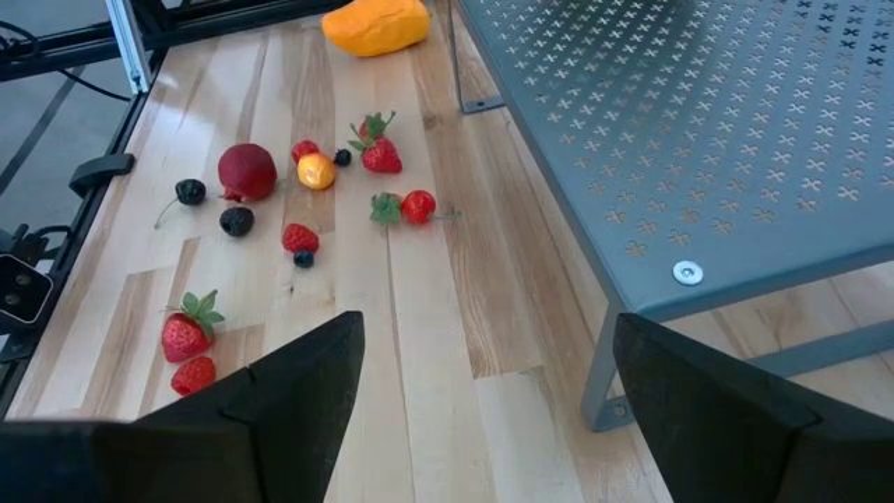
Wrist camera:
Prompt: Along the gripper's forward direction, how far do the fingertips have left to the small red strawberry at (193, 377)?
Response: Around 14.5 cm to go.

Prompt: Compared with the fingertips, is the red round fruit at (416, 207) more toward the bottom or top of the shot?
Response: The red round fruit at (416, 207) is closer to the top edge than the fingertips.

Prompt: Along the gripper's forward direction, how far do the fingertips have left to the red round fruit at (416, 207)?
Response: Around 24.3 cm to go.

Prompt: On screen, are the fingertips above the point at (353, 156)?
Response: No.

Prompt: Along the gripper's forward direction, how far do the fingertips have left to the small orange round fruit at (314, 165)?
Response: Around 29.0 cm to go.

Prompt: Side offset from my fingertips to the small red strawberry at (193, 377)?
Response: From here, 17.3 cm left.

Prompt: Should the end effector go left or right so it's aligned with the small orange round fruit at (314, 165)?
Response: left

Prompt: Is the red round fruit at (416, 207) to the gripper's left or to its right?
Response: Looks like left.

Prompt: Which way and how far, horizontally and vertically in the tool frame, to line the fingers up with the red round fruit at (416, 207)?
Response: It's 3.6 cm left and 3.4 cm down in the gripper's frame.

